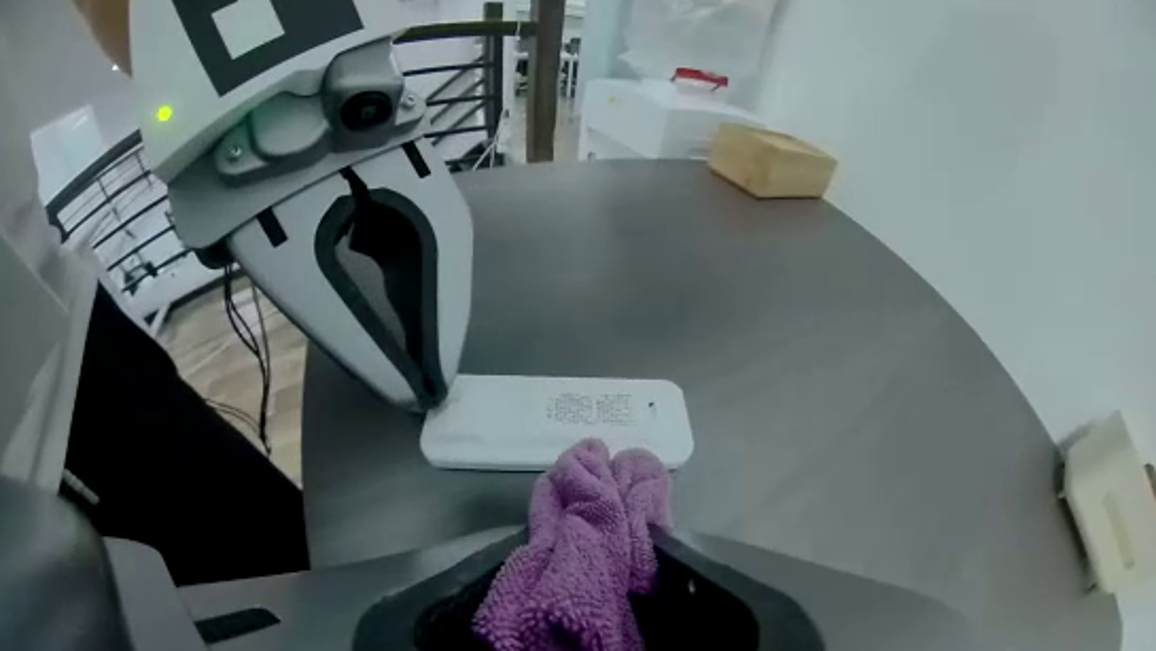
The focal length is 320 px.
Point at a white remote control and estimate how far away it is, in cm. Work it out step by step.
Location: (497, 423)
Opposite edges: (425, 423), (688, 423)
Apparent size = 688 - 425 = 263 px
Actual size ≈ 12.6 cm
Depth = focal length × actual size / apparent size = 320 × 12.6 / 263 = 15.3 cm
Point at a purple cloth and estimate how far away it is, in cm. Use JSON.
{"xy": [558, 626], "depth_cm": 6.0}
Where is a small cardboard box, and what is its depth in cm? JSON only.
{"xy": [766, 162], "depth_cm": 37.9}
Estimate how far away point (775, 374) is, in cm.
20.5
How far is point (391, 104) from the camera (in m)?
0.083
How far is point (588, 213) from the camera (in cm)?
31.6
